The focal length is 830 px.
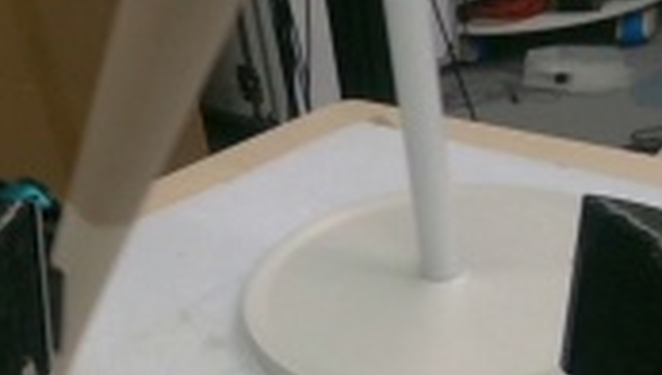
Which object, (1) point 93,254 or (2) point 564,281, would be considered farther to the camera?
(2) point 564,281

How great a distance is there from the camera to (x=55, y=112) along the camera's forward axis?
1.703 metres

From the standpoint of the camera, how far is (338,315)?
41.5 centimetres

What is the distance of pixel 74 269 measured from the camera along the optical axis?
169 mm

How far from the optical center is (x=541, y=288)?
0.410 m

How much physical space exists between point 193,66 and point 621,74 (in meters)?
2.597

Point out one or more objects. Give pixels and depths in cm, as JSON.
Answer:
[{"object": "spatula", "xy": [177, 13], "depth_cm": 11.7}]

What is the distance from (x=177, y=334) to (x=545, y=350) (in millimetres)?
187

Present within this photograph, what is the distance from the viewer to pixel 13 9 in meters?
1.613

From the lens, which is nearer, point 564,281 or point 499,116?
point 564,281

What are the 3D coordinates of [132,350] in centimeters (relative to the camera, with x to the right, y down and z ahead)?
(-10.6, 8.6, 43.1)

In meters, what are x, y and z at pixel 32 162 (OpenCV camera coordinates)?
(-0.630, -0.053, 1.693)

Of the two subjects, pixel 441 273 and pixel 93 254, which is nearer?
pixel 93 254

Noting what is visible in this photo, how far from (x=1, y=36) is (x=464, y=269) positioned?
4.657 ft

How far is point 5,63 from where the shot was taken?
1.618m

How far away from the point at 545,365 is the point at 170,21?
11.06 inches

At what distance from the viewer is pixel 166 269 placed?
0.510 meters

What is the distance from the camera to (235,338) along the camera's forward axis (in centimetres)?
42.8
